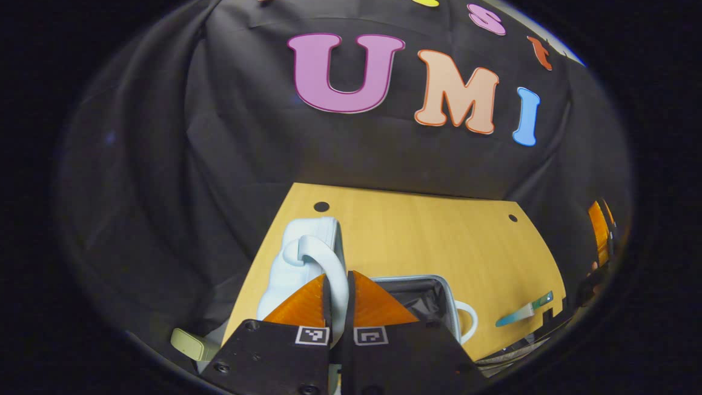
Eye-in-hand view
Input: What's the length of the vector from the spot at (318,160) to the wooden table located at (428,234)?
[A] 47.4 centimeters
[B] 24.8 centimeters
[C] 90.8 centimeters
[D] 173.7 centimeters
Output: A
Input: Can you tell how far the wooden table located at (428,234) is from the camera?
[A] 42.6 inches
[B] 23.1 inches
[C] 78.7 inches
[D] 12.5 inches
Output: B
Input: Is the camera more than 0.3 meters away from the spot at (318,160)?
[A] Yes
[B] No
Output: A
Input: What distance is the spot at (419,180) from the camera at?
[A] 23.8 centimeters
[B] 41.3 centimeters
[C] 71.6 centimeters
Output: C
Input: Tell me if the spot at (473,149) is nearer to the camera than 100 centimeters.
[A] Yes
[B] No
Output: A
